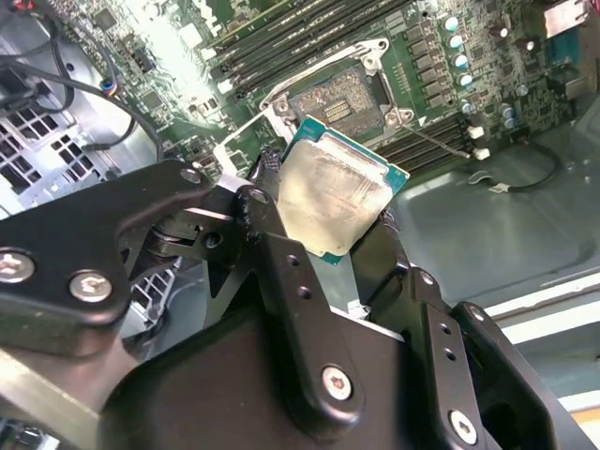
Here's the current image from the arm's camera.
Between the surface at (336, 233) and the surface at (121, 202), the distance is 8.9cm.
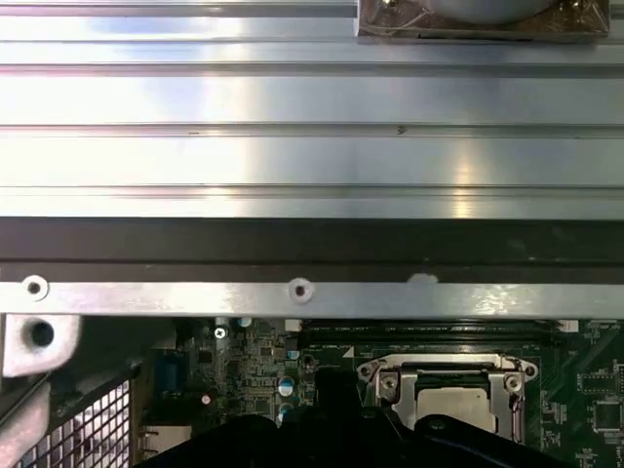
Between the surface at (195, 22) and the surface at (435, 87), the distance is 16.2cm.
